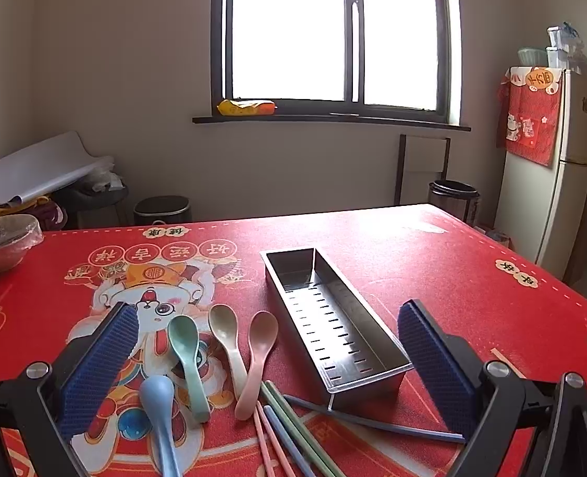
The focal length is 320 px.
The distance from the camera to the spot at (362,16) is 1.35 m.
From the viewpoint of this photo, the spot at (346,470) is 0.22 m away.
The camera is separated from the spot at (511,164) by 1.62 m.
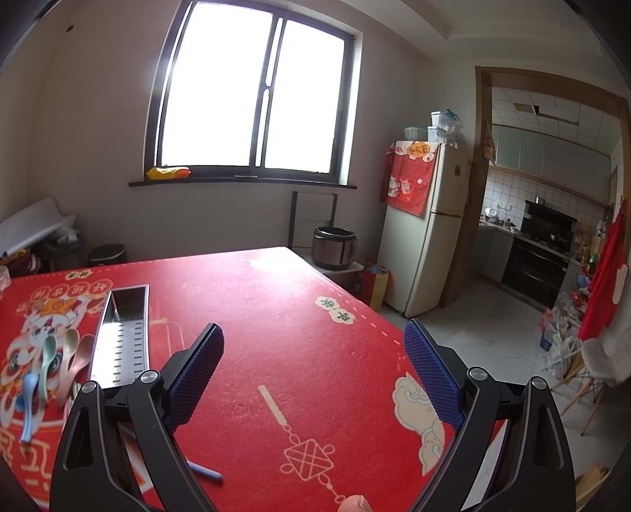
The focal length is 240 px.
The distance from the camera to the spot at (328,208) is 1.76 m.
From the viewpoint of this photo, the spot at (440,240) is 1.63 m away.
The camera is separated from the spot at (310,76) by 1.43 m.
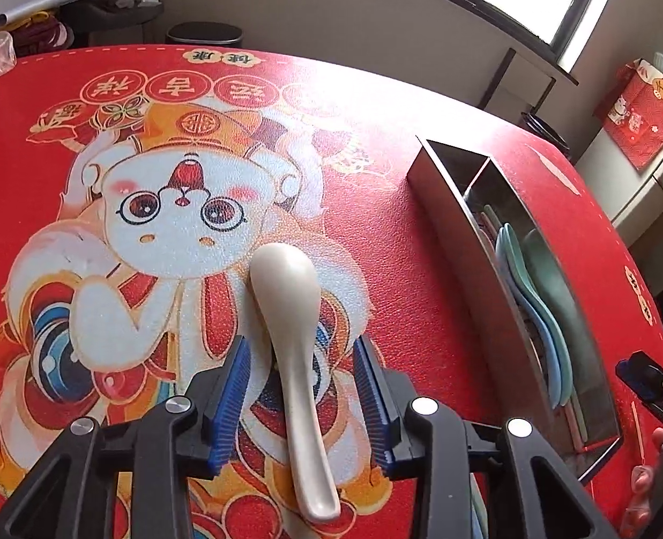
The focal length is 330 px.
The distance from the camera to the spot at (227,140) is 0.24 m.
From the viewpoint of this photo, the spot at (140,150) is 0.20 m away.
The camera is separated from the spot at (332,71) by 0.39 m.
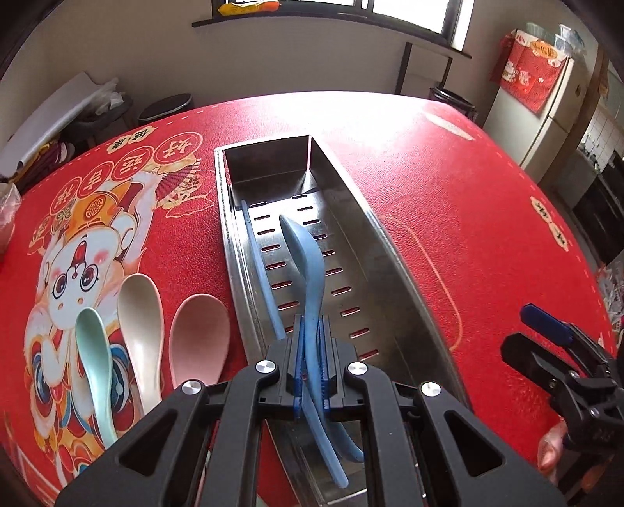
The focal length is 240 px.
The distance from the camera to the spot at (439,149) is 0.29 m.
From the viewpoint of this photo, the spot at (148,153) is 0.25 m away.
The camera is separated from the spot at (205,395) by 0.07 m.
